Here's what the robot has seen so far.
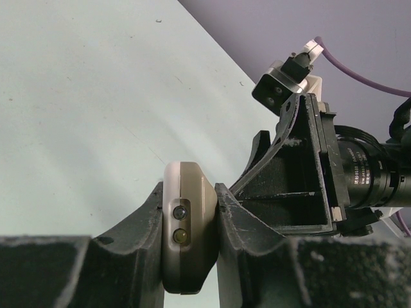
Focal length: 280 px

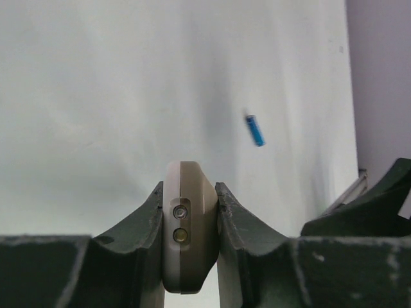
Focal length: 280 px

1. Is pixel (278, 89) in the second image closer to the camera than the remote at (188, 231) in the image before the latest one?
Nope.
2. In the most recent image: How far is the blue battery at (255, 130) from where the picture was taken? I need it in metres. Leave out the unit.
0.353
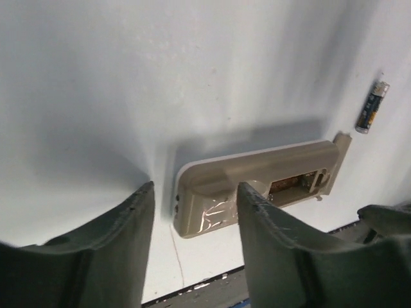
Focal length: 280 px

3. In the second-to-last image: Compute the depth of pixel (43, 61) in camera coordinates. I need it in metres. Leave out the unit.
0.179
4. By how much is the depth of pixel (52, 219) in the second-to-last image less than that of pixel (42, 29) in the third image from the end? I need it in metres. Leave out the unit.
0.333
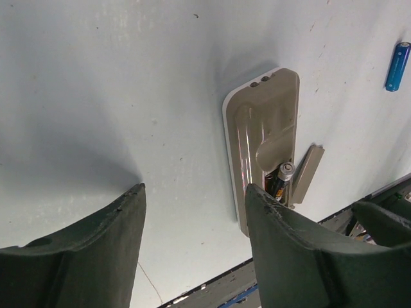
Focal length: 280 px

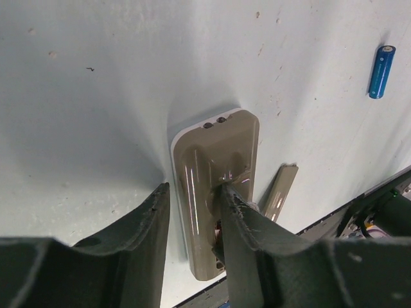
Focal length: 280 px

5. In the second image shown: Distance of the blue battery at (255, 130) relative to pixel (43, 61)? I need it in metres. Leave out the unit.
0.246
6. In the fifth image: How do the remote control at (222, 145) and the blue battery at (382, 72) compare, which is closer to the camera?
remote control
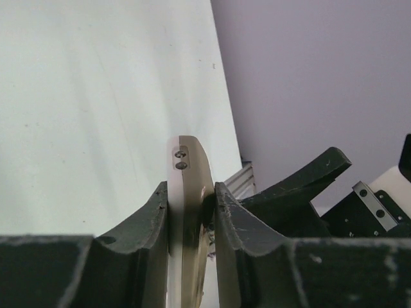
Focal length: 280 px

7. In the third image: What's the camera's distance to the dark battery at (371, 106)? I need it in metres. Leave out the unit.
0.226
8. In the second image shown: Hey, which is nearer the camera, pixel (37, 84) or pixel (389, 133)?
pixel (37, 84)
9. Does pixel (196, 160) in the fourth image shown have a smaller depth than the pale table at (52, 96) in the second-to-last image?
Nope.
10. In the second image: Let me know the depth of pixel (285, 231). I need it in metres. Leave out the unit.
0.424
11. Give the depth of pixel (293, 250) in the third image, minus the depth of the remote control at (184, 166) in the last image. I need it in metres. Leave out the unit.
-0.056
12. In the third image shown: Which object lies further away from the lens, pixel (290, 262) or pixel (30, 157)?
pixel (30, 157)
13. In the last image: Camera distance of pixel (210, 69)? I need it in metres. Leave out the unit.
0.759
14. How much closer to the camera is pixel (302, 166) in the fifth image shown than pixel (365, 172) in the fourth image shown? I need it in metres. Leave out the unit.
0.120
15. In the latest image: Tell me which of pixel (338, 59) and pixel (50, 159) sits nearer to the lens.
pixel (50, 159)
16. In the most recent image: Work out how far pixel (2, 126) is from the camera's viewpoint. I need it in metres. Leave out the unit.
0.322
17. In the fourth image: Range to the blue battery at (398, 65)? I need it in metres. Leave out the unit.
0.242
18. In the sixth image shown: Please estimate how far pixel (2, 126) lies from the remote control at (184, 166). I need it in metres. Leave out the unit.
0.311
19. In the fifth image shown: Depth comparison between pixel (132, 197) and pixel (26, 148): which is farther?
pixel (132, 197)
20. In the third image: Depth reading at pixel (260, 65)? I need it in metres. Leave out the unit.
0.151
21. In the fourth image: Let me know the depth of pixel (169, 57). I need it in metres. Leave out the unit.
0.121
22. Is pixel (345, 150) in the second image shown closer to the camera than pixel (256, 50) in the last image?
Yep.
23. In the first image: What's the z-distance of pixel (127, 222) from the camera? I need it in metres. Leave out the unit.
0.092
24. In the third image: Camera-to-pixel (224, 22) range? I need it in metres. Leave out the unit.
0.128
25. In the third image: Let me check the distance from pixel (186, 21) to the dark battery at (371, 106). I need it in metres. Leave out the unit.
0.181
